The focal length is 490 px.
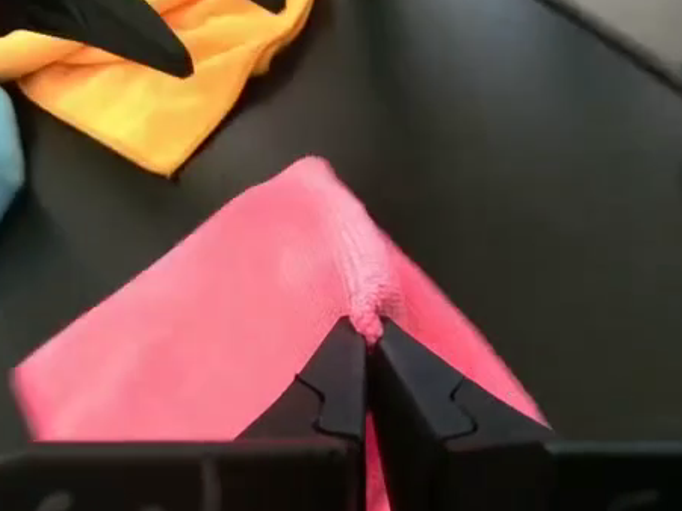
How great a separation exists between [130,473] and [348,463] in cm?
1.6

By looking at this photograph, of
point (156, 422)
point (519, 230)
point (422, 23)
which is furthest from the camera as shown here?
point (422, 23)

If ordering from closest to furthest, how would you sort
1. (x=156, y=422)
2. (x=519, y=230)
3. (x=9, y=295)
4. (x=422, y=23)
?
1. (x=156, y=422)
2. (x=519, y=230)
3. (x=9, y=295)
4. (x=422, y=23)

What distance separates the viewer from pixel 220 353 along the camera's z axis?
0.157 meters

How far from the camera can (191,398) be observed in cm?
15.8

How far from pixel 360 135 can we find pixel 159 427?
16.3 centimetres

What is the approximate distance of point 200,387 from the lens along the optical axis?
157mm

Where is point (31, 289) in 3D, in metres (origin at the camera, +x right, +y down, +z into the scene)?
(-0.158, 0.017, 0.241)

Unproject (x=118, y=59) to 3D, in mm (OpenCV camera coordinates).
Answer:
(-146, -128, 314)

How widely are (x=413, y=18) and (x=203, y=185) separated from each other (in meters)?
0.160

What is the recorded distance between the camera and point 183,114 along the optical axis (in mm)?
280

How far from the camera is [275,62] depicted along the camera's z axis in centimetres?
30.1

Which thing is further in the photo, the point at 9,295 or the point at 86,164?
the point at 86,164

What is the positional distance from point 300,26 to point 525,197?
17.9 centimetres

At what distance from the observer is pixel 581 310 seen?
172 mm

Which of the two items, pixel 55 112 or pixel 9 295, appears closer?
pixel 9 295

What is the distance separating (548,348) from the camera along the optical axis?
6.60 inches

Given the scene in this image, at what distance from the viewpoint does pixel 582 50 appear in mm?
244

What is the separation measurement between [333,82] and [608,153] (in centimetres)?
14.6

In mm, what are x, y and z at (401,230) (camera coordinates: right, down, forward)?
(25, -11, 210)

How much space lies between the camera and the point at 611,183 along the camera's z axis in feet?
0.651

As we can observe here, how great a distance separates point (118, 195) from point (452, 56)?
0.649ft

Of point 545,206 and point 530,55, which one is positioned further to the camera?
point 530,55
